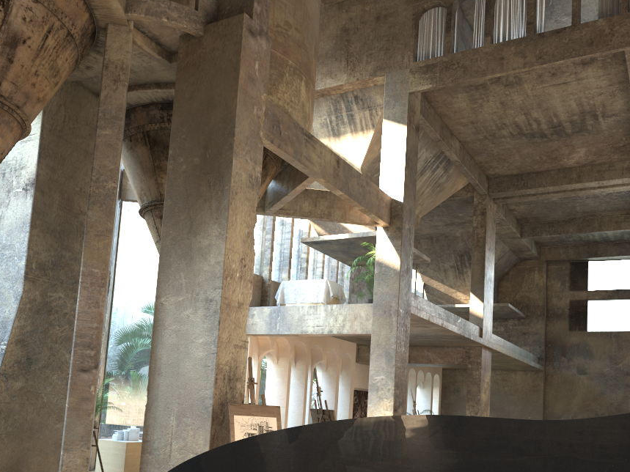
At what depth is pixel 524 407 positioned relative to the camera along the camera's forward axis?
27589 millimetres

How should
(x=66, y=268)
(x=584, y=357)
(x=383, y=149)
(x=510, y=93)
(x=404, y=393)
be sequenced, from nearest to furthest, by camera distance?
(x=66, y=268) → (x=404, y=393) → (x=383, y=149) → (x=510, y=93) → (x=584, y=357)

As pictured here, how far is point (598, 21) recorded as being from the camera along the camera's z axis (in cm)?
1356

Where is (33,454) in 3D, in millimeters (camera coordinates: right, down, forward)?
(-4348, 3335, 9475)

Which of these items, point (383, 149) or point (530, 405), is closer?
point (383, 149)

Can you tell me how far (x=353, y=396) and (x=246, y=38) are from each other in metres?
15.6

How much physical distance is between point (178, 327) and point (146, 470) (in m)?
1.83

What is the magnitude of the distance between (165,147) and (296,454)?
402 inches

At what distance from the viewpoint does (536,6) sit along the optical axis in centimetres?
1465

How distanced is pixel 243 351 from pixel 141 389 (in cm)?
4544

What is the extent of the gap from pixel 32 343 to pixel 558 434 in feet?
31.5

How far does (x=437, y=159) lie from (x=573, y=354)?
13265 mm

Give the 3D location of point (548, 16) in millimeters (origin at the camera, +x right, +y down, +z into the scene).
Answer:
(6971, -6452, 20621)

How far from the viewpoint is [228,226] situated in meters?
7.99

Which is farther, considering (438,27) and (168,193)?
(438,27)

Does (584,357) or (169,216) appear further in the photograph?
(584,357)

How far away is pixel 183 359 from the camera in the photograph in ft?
25.6

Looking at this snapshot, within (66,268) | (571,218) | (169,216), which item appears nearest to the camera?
(169,216)

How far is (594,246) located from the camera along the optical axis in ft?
92.3

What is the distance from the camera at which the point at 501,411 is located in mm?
28015

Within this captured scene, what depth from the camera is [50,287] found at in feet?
32.0

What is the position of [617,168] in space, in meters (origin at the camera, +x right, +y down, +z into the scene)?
(8.88, -1.92, 19.68)

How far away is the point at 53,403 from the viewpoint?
32.5 ft
